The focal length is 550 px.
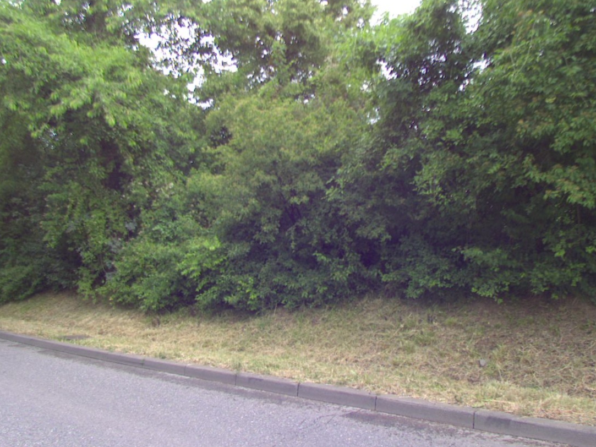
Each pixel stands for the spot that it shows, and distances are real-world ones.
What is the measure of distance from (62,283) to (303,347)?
10.8 m

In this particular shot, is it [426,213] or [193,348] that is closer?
[426,213]

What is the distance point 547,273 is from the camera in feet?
22.3

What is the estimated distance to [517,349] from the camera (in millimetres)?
6640

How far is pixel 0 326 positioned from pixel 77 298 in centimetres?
189

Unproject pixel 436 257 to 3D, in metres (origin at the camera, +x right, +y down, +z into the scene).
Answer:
(1.99, 0.48, 8.02)

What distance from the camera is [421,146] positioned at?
7251 millimetres

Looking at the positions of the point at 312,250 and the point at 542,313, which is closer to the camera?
the point at 542,313

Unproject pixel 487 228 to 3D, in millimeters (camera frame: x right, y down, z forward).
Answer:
(2591, 81, 7672)

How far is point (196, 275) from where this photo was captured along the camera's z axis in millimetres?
10651

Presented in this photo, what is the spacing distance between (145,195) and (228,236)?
3.19m

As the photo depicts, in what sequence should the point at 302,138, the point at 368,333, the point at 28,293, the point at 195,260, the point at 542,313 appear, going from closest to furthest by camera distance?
the point at 542,313 < the point at 368,333 < the point at 302,138 < the point at 195,260 < the point at 28,293

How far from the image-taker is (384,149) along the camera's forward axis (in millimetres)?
8502

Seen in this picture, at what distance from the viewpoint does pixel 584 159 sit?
242 inches

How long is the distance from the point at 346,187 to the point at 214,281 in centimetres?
318

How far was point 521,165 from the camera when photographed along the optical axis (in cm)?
652

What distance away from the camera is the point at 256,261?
10.4m

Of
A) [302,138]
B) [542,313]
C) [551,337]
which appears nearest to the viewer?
[551,337]

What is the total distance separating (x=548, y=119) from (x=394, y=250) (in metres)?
3.29

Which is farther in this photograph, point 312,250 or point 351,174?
point 312,250

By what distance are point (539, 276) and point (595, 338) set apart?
1059 mm

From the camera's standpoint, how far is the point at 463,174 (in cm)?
768

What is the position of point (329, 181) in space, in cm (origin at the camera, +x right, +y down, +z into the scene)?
(50, -65, 899)
